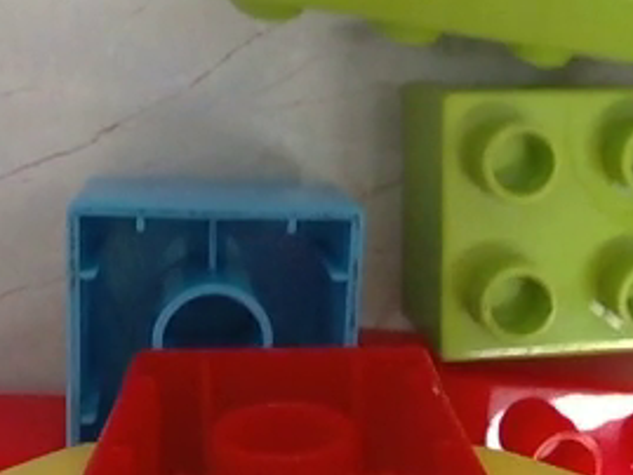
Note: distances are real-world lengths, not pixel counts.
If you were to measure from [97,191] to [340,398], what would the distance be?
37 mm

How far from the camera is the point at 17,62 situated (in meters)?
0.113

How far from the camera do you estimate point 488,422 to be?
0.372 feet

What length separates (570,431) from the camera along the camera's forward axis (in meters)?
0.111

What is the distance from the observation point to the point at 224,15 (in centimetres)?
11.6

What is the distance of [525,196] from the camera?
10.4cm

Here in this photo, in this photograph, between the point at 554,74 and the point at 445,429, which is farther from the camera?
the point at 554,74

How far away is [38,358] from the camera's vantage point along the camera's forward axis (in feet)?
0.399

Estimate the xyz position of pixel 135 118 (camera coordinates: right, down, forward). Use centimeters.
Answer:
(-2.3, -1.5, 11.7)

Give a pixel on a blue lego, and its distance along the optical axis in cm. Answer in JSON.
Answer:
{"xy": [217, 276], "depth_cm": 10.3}

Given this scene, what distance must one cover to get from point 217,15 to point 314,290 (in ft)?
0.124

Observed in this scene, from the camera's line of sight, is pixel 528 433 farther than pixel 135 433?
Yes

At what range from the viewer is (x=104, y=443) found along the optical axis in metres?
0.077

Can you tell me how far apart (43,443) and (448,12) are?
0.066 metres

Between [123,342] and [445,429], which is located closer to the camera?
[445,429]

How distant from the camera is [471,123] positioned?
10.5 centimetres

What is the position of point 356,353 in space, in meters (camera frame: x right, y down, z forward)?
(0.004, 0.011, 0.090)

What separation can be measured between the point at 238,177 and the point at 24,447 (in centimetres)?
4.2
